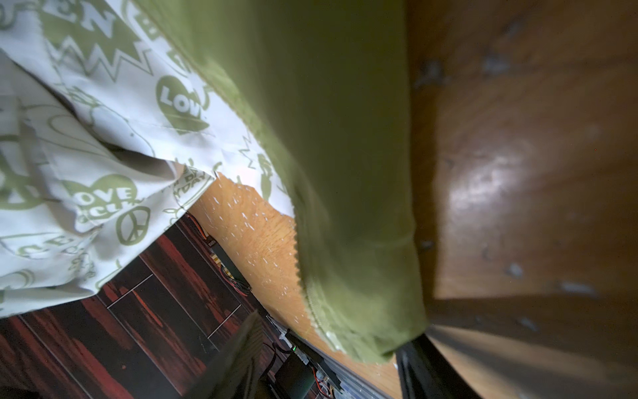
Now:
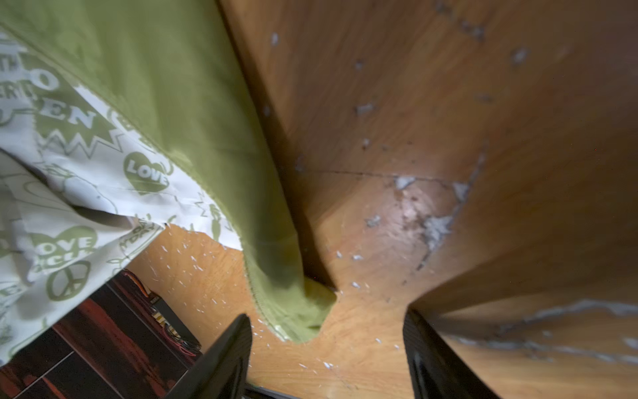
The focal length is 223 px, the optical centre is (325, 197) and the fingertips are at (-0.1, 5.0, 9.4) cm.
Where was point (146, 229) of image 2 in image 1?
[197, 178]
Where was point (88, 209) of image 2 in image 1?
[123, 150]
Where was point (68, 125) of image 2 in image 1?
[83, 32]
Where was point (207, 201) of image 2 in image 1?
[255, 150]
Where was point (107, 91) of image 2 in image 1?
out of view
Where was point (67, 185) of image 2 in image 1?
[95, 116]
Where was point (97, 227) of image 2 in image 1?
[135, 176]
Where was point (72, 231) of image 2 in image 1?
[107, 181]
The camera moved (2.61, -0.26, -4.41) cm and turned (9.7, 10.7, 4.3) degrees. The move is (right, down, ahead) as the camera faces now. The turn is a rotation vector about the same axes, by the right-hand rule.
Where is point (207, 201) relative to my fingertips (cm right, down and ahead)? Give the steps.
In image 1: (255, 150)
Lens distortion: small
Corrected for the turn = (255, 150) rotated by (-9.7, -10.7, -4.3) degrees = (206, 194)
Parallax in y = 194 - 201 = -7 px, too small to triangulate
Estimated depth ≈ 14.1 cm
Right of the camera = (x - centre x) × depth / focal length = (207 - 325) × 14.1 / 223 = -7.5 cm
Down from the camera = (y - centre y) × depth / focal length = (201 - 197) × 14.1 / 223 = 0.3 cm
Offset = (right, down, depth) - fingertips = (-7.5, 0.3, 14.1) - (-0.1, 5.0, 9.4) = (-7.4, -4.7, 4.7) cm
Would the fingertips close on that exact spot? no
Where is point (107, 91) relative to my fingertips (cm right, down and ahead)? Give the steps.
In image 1: out of view, so can't triangulate
Estimated depth ≈ 9.6 cm
Right of the camera ≈ -9.4 cm
Down from the camera ≈ -4.2 cm
Offset = (right, down, depth) - fingertips = (-9.4, -4.2, 9.6) - (-0.1, 5.0, 9.4) = (-9.3, -9.2, 0.2) cm
Would the fingertips close on that exact spot? no
